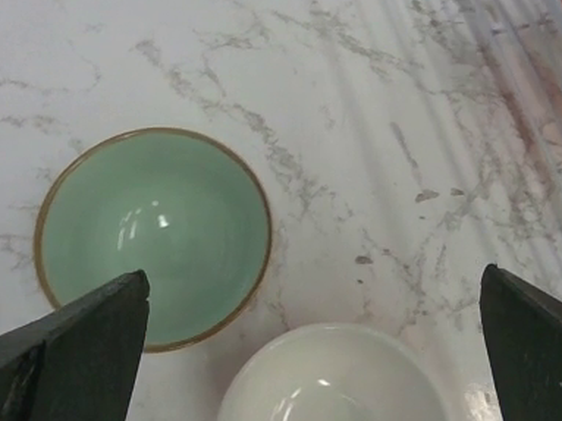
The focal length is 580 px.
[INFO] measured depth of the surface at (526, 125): 39 cm.
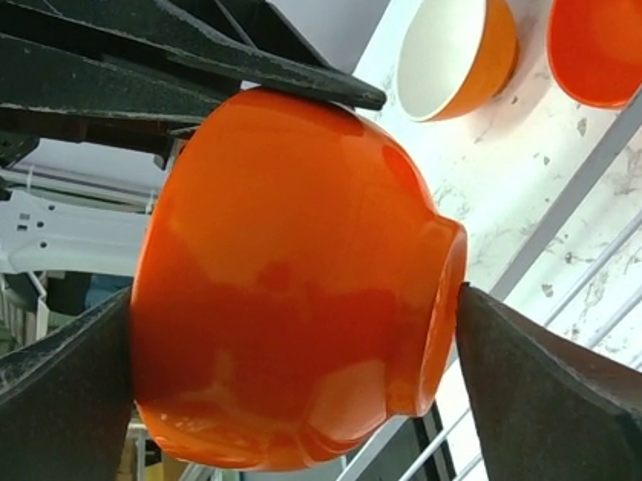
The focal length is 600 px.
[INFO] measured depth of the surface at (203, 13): 19 cm.
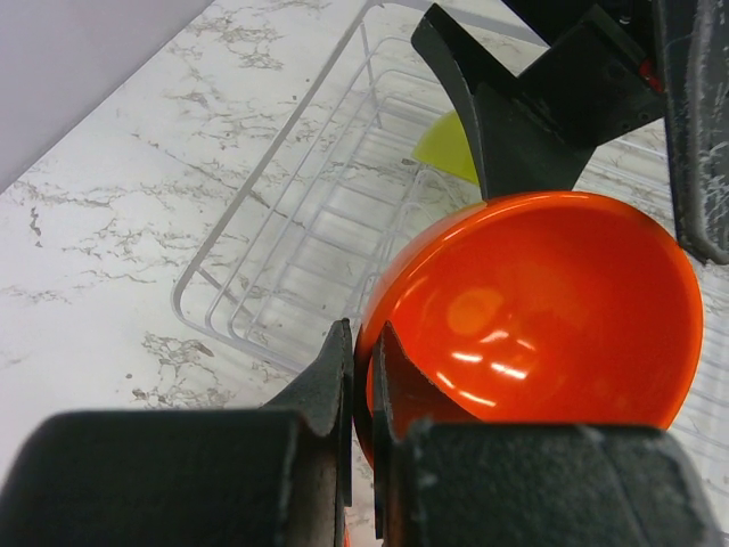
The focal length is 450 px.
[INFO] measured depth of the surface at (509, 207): 12 cm.
